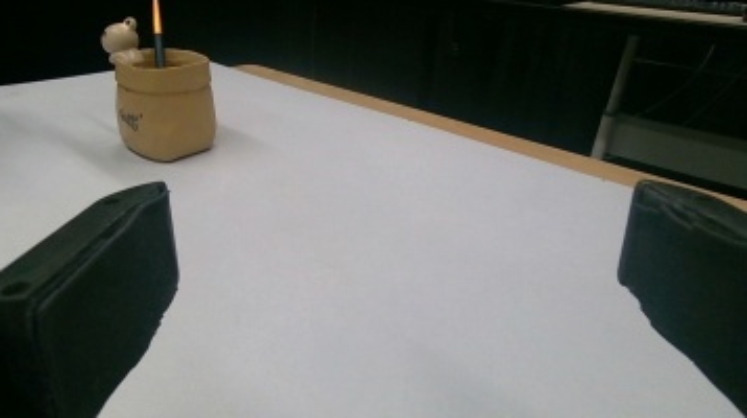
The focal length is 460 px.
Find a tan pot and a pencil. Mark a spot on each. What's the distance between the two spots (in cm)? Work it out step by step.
Tan pot: pixel (166, 115), depth ≈ 35.6 cm
Pencil: pixel (160, 57), depth ≈ 38.1 cm
Difference across the image ≈ 5.4 cm
Depth difference = 38.1 - 35.6 = 2.5 cm
Total distance = sqrt(difference across the image^2 + depth difference^2) = sqrt(5.4^2 + 2.5^2) = 6.0 cm
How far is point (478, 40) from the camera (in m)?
1.91
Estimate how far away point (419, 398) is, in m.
0.18
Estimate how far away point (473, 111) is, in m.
2.10
